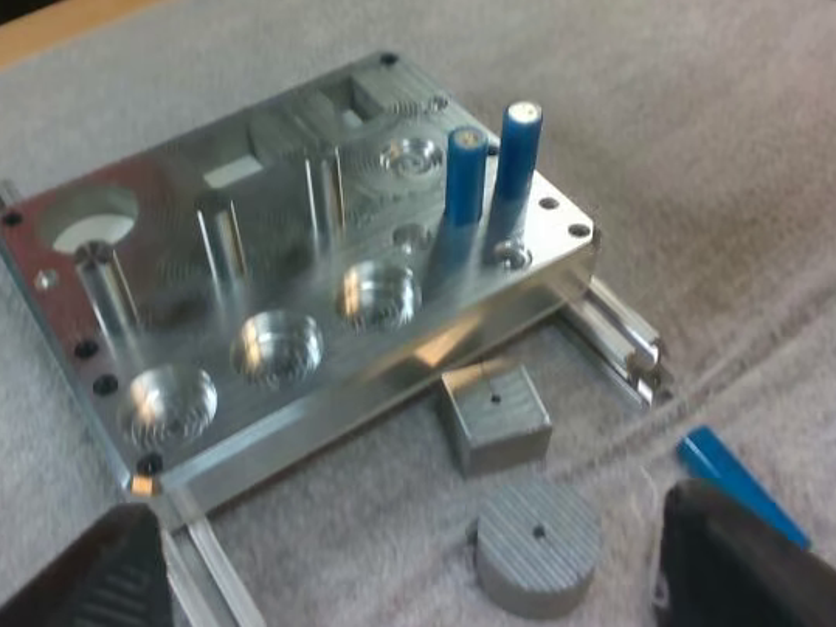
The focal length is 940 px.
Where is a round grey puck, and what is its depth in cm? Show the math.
Location: (537, 550)
Opposite edges: (476, 547), (599, 547)
Size in pixels = 599 − 476 = 123 px
True size ≈ 4.8 cm
Distance from the camera = focal length × true size ÷ size in pixels = 940 × 4.8 ÷ 123 = 36.7 cm
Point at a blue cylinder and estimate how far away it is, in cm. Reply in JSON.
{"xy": [469, 142], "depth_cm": 42.5}
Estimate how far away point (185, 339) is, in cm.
41.7
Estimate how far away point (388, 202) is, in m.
0.47
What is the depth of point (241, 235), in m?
0.46
